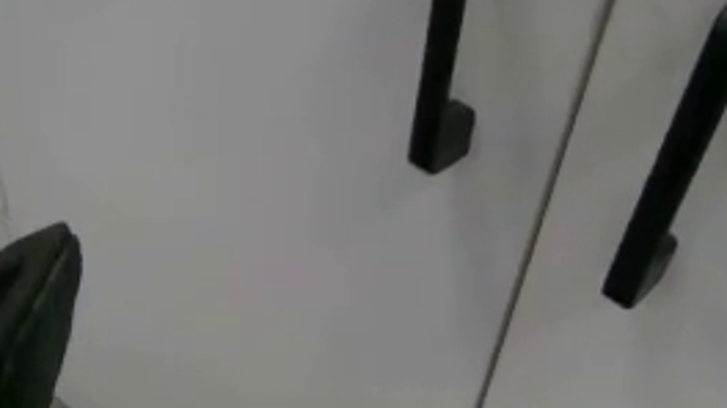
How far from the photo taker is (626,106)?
255mm

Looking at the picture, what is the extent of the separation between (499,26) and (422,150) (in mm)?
46

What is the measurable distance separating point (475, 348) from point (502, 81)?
0.117 meters

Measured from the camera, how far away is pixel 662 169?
226 millimetres

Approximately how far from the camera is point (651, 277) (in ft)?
0.831

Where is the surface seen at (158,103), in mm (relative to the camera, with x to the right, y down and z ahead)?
(-97, -46, 429)

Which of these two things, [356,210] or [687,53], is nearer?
[687,53]

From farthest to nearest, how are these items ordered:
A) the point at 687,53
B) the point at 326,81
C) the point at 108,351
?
the point at 108,351, the point at 326,81, the point at 687,53

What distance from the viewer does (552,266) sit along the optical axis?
0.303 meters

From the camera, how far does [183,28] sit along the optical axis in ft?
1.272

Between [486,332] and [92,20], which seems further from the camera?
[92,20]

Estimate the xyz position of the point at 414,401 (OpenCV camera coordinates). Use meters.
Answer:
(0.021, 0.088, 0.396)

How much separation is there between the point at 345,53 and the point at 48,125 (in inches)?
10.56

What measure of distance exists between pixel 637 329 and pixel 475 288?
0.217ft

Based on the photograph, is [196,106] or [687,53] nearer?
[687,53]

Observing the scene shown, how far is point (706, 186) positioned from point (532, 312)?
0.291 ft

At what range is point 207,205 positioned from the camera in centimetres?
44.3

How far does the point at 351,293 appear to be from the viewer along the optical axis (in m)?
0.392

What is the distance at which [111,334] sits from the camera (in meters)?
0.614

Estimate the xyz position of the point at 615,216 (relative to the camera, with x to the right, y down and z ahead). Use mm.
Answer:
(76, 4, 275)

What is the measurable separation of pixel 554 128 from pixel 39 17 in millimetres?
308

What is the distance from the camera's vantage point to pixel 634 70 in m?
0.249

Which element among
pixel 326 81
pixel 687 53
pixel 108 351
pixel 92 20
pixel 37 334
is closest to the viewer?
pixel 37 334
